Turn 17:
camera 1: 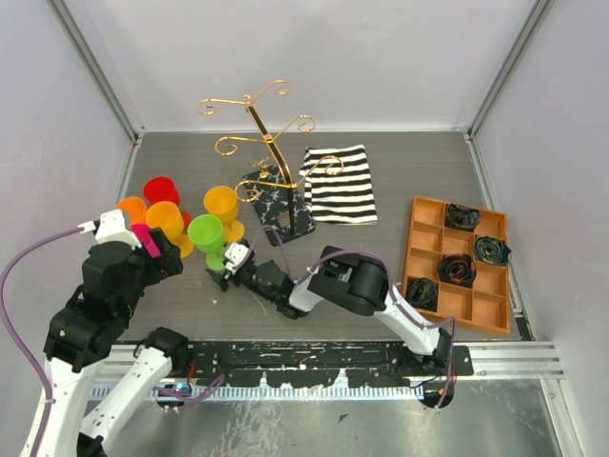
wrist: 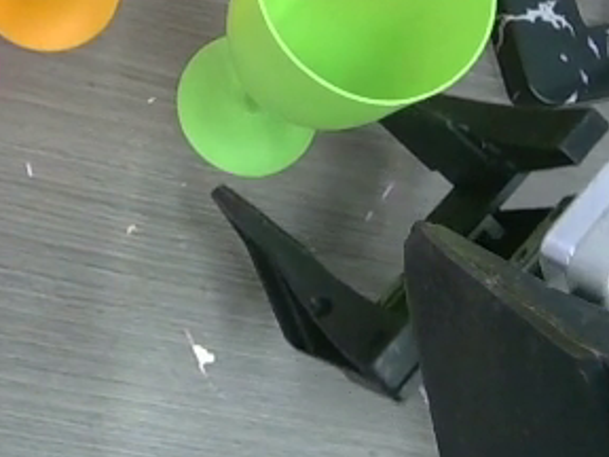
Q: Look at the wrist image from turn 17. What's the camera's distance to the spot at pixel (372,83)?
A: 13.2 inches
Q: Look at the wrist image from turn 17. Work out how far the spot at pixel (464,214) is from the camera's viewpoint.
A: 14.0 inches
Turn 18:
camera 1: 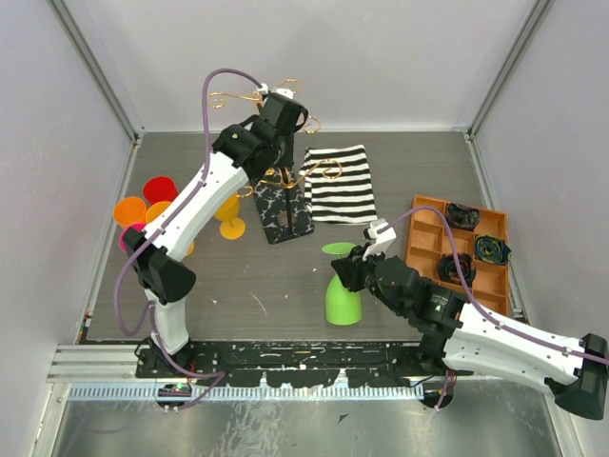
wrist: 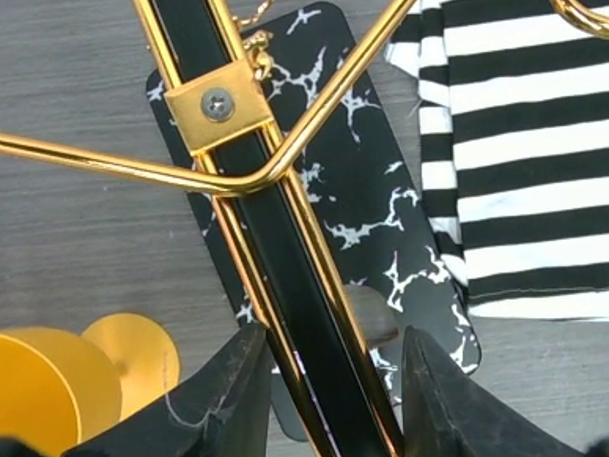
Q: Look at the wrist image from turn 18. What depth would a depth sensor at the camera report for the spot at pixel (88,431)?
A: 10.5 inches
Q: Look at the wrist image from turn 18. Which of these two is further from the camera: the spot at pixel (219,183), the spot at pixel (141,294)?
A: the spot at pixel (141,294)
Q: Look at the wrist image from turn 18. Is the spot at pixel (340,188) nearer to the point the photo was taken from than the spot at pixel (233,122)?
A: no
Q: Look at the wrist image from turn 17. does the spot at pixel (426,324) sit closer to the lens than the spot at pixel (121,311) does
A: yes
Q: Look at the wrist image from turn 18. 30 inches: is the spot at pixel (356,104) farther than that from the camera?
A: no
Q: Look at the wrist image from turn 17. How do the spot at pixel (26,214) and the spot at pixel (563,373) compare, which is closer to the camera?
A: the spot at pixel (563,373)
